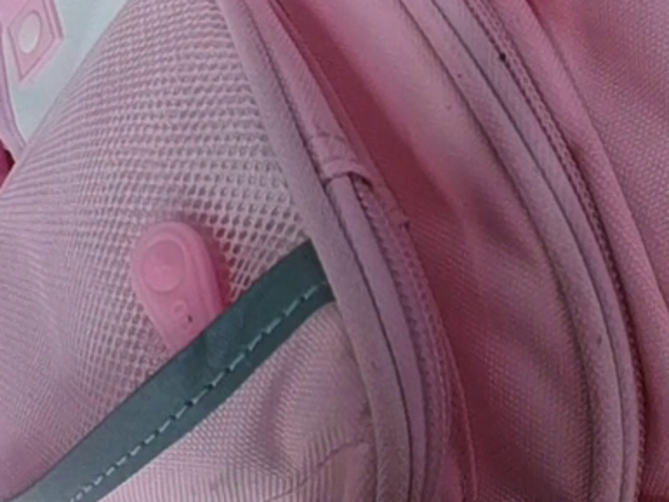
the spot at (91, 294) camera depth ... 115 mm
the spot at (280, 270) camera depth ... 87 mm
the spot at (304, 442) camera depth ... 86 mm
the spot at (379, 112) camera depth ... 95 mm
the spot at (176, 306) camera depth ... 99 mm
